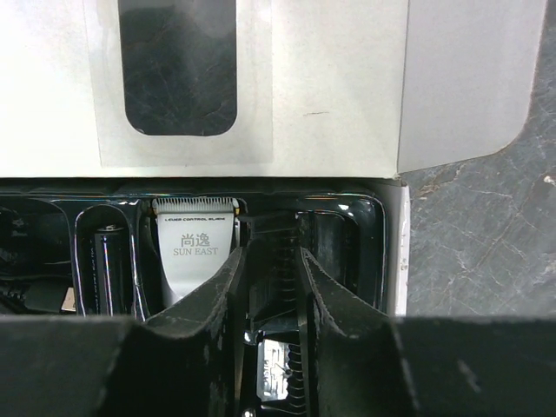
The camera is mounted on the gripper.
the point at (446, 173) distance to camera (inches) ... 8
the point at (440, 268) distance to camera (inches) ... 9
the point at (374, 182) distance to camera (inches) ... 6
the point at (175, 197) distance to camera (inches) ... 6
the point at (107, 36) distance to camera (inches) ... 5
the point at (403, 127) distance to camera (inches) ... 6
